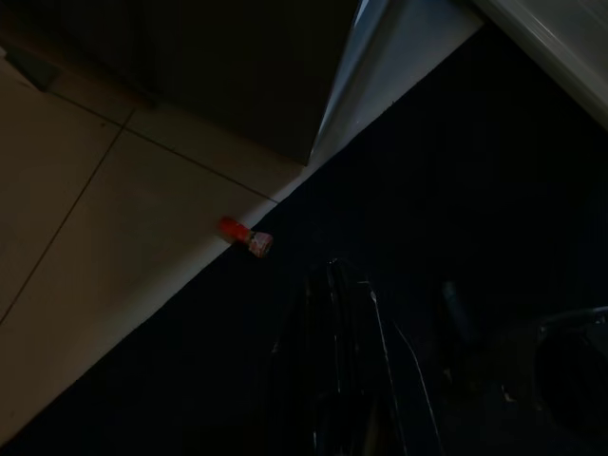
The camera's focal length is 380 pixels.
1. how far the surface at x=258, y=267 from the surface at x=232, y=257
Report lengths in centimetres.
About 4.7 centimetres
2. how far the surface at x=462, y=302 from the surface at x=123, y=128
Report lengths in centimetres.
About 67.2 centimetres
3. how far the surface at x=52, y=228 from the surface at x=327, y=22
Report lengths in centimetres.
About 58.3 centimetres
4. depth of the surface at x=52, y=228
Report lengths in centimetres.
About 64.5 centimetres
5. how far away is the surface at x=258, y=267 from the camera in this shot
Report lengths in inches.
About 25.0 inches
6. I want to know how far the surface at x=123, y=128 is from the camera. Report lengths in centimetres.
About 67.9 centimetres
